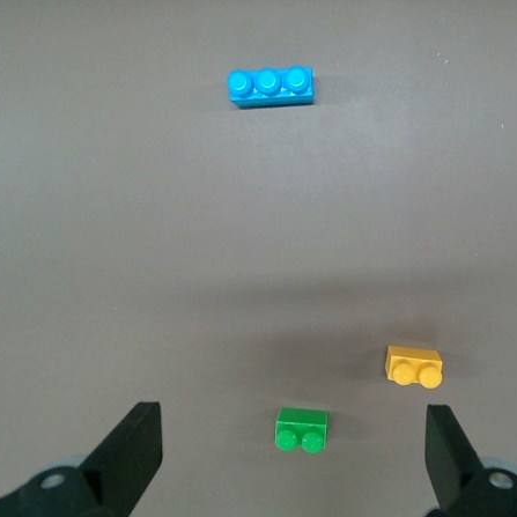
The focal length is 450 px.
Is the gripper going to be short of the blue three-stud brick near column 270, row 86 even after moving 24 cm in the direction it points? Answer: yes
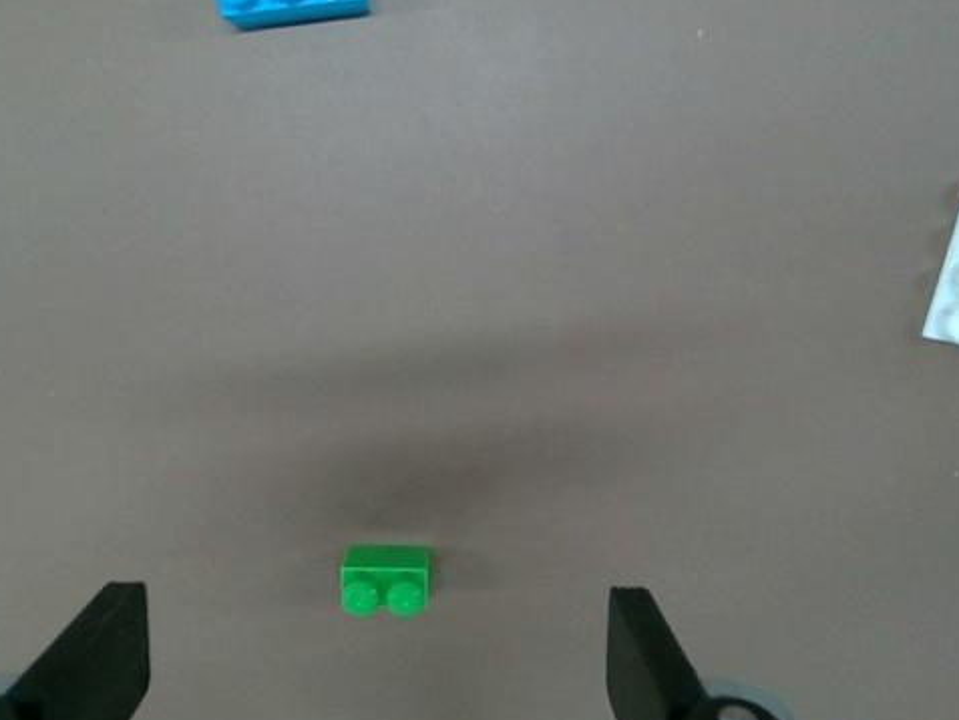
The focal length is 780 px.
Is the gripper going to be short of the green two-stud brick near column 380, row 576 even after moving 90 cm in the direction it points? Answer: no
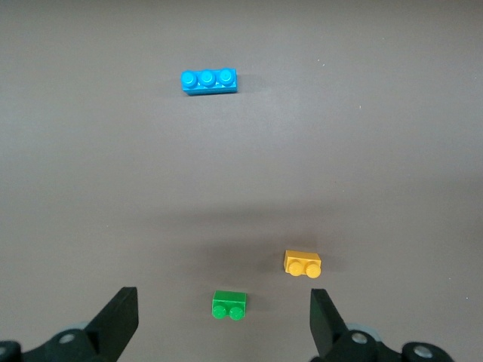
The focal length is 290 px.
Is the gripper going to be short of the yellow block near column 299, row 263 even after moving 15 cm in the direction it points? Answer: yes
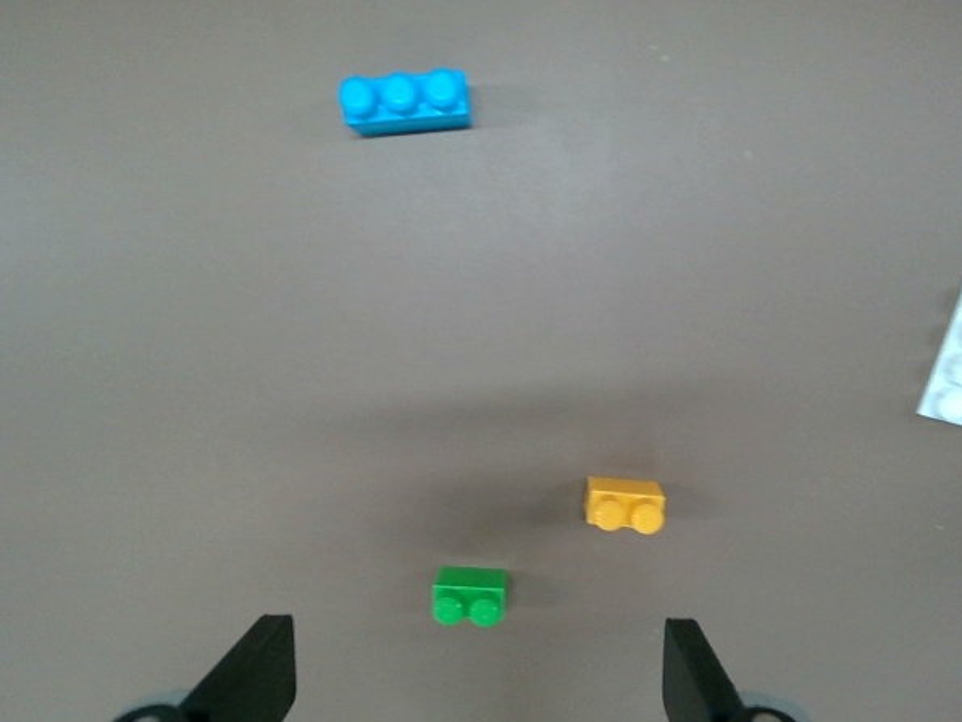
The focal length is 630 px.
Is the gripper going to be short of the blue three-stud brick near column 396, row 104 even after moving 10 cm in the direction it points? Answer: yes
